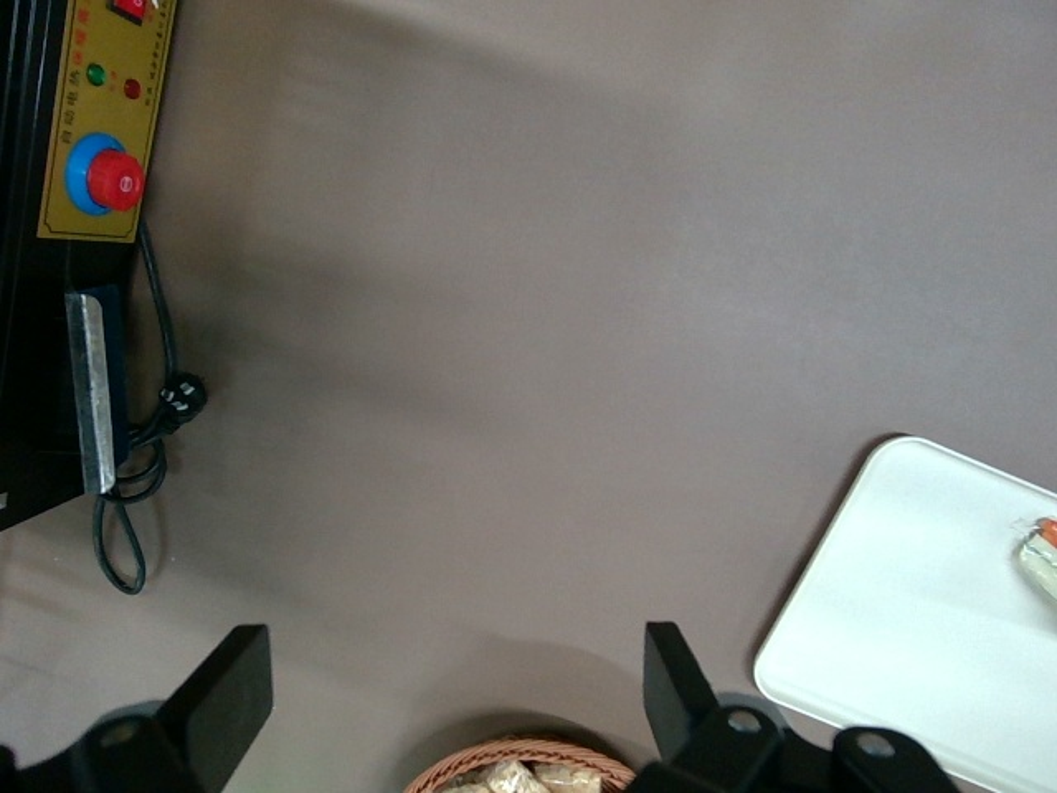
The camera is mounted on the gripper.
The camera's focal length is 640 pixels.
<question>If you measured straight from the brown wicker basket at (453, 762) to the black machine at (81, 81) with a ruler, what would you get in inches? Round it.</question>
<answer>22 in</answer>
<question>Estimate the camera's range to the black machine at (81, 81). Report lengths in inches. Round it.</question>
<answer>15 in</answer>
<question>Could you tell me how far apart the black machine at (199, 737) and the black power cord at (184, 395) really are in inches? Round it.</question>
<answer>18 in</answer>
